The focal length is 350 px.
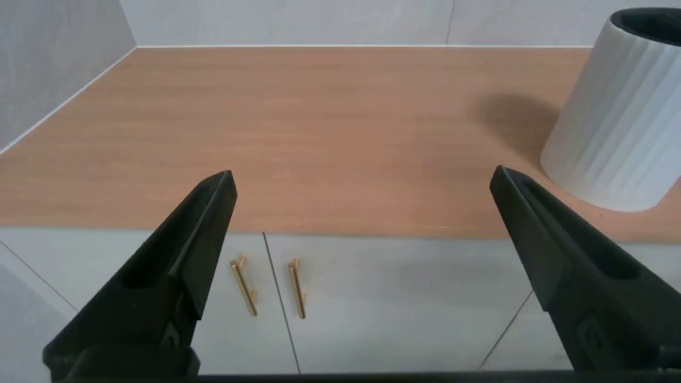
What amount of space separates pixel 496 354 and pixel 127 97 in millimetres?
889

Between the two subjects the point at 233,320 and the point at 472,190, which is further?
the point at 233,320

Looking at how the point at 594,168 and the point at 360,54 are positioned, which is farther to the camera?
the point at 360,54

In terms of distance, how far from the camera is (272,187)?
0.434 m

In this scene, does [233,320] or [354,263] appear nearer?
[354,263]

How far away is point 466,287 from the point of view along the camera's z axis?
49.4 centimetres

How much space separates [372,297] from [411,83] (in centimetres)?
39.0

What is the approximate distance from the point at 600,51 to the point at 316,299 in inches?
18.35

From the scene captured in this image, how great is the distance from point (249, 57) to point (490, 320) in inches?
27.27

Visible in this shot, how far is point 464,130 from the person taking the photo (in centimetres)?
52.6

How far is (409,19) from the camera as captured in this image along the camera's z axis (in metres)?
0.747

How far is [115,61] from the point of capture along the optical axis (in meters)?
0.733

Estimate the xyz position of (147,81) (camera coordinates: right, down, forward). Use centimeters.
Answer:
(-36.9, -22.1, 66.4)

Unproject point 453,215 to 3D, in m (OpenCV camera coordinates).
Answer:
(0.132, 0.023, 0.397)

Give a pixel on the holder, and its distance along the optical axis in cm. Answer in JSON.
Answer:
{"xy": [624, 106], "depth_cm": 33.8}

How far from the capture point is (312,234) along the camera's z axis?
0.395 meters

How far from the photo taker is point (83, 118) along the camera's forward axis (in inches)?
22.31

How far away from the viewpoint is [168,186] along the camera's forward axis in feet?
1.446
